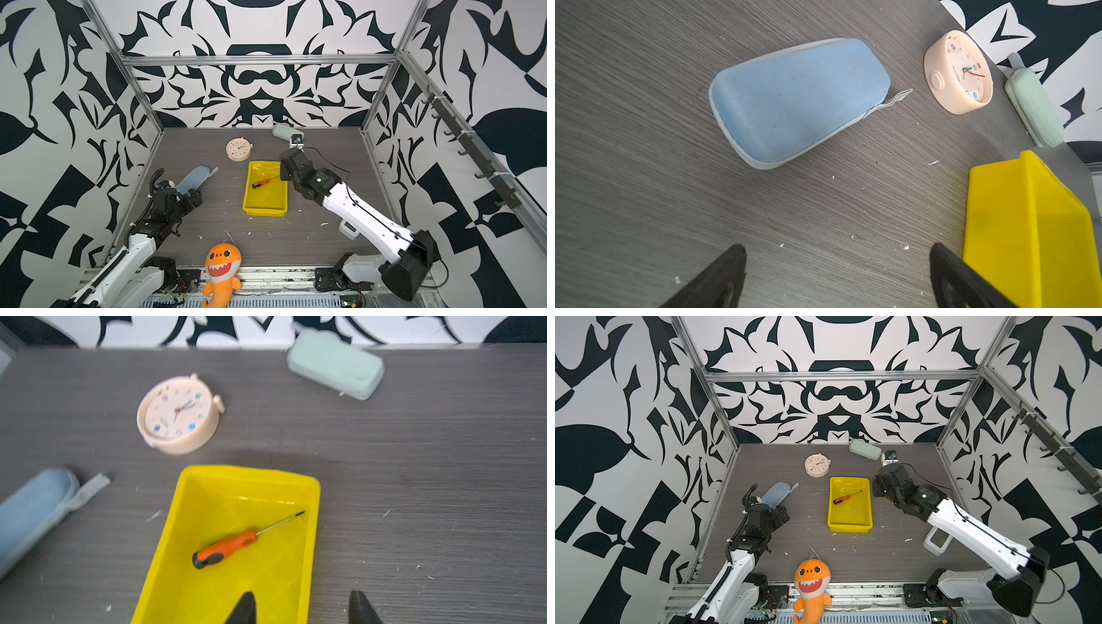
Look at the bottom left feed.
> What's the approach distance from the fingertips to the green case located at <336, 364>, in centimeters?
about 38.8 centimeters
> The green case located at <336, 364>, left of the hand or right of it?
right
